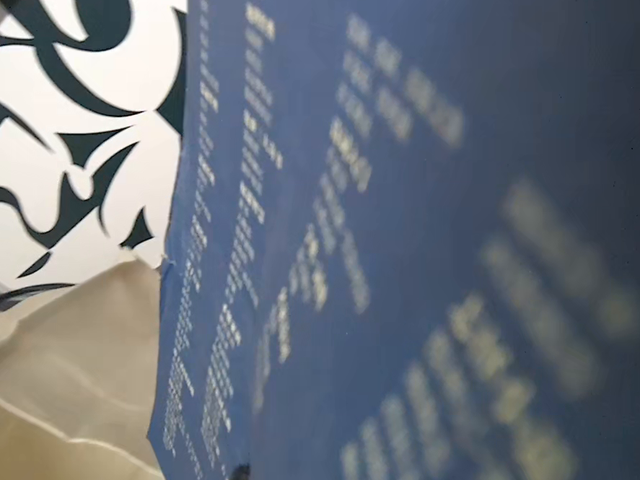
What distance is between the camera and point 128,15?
55.6 cm

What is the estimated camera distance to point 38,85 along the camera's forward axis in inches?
24.17

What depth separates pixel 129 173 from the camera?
714 millimetres

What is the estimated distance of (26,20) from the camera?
0.556 m

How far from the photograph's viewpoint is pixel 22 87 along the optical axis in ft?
2.019

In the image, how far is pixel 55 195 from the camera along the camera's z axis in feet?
2.431

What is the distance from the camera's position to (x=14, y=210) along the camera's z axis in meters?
0.762

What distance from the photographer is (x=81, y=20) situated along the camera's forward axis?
0.558m

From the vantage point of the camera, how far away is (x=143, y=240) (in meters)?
0.804
